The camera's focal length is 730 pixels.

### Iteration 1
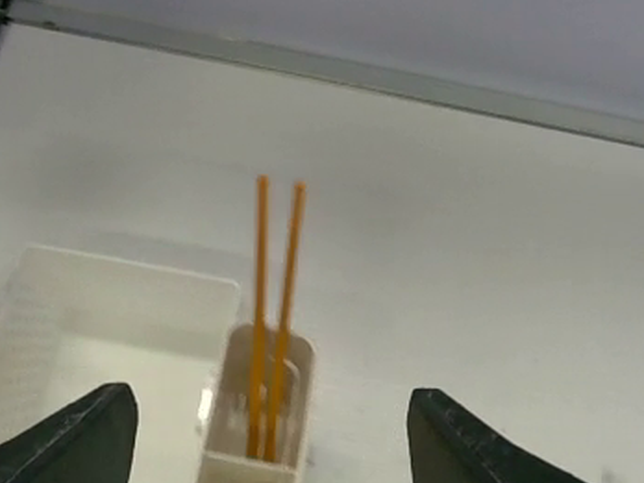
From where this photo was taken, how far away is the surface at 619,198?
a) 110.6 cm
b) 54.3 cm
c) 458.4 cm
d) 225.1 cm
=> b
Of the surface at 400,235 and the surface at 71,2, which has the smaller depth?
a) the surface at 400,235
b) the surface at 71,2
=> a

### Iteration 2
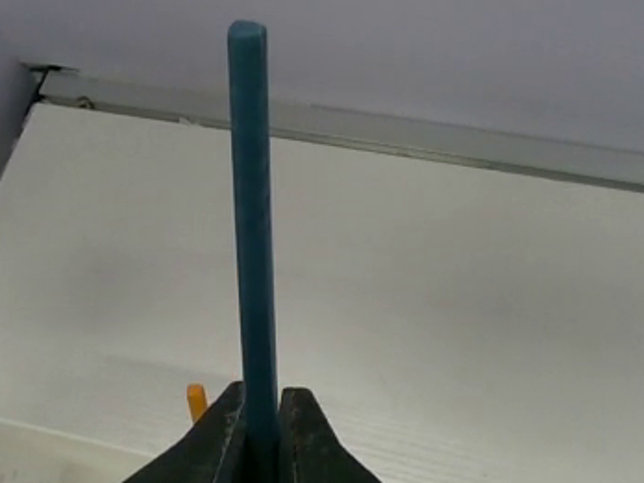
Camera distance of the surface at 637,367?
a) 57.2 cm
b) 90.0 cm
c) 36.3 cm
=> c

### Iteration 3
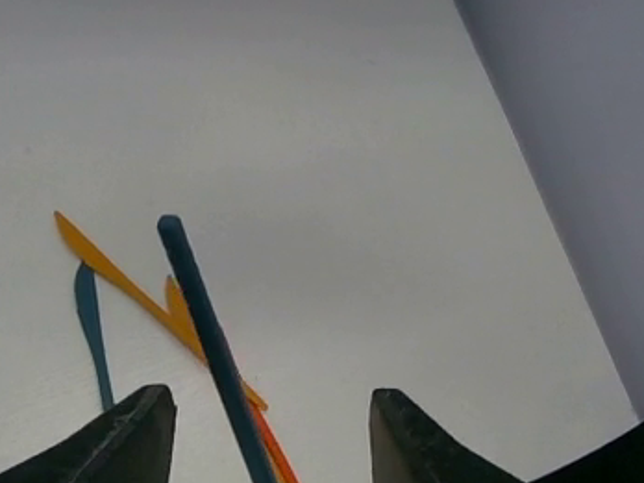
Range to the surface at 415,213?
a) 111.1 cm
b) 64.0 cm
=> b
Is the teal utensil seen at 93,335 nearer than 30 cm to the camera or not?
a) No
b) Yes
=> a
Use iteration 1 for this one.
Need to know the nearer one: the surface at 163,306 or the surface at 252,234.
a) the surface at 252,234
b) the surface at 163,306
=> b
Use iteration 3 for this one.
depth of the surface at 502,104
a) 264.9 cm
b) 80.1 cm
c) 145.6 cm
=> b
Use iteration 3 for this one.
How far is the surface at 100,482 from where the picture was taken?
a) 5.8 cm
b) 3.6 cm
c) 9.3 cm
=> c
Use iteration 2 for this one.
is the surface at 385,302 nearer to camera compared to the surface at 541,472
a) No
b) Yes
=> a
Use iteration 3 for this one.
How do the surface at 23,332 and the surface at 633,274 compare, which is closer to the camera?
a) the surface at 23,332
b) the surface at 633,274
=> a
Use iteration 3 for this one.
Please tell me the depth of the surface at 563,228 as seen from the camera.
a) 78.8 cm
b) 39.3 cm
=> a
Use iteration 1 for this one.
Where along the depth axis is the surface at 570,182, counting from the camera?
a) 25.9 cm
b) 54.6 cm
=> b
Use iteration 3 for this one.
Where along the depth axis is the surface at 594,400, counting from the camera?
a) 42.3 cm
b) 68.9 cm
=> b
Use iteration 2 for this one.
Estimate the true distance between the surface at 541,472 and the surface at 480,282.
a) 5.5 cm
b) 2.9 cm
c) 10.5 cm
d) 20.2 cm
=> c
